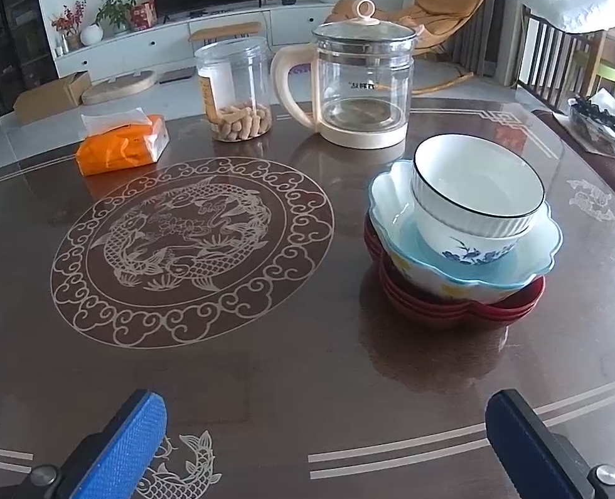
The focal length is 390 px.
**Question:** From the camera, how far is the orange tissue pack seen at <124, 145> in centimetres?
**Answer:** I'd say 55.0 centimeters.

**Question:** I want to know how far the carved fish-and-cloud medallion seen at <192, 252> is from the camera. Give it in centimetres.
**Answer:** About 41.7 centimeters from the camera.

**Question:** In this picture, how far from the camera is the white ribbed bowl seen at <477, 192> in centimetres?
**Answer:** 30.7 centimeters from the camera.

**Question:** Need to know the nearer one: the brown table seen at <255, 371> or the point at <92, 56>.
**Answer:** Looks like the brown table seen at <255, 371>.

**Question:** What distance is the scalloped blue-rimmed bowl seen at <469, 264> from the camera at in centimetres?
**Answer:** Depth: 29.3 centimeters.

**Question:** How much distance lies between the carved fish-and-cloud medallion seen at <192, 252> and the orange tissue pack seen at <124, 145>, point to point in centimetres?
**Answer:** I get 27.1 centimeters.

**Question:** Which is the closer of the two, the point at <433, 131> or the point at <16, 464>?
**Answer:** The point at <16, 464> is closest.

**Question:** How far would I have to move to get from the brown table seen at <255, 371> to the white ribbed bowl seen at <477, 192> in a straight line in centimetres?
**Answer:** It comes to 24.2 centimeters.

